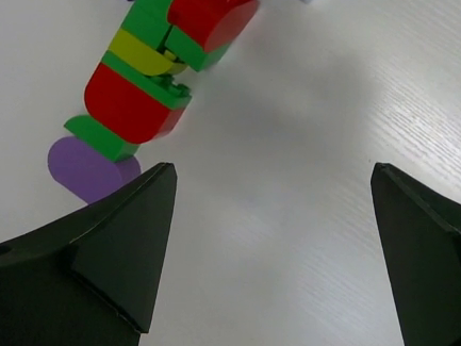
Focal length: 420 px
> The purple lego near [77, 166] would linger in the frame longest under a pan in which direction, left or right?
left
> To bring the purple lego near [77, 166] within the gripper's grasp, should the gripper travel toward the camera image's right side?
no
